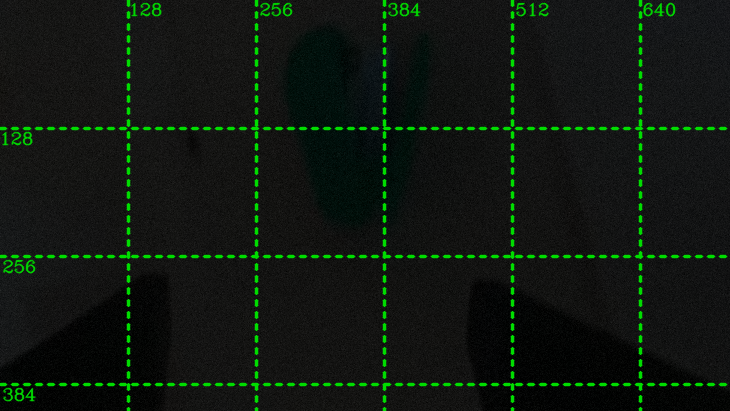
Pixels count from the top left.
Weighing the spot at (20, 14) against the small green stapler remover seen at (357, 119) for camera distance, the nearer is the small green stapler remover seen at (357, 119).
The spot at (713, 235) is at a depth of 0.144 m.
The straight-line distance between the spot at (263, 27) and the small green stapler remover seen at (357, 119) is 0.036 m.
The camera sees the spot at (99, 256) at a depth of 0.167 m.
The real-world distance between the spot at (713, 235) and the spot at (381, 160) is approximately 0.063 m.
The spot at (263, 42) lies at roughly 0.156 m from the camera.
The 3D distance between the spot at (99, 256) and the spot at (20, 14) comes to 0.064 m.
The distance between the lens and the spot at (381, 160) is 0.139 m.
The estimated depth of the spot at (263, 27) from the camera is 0.156 m.
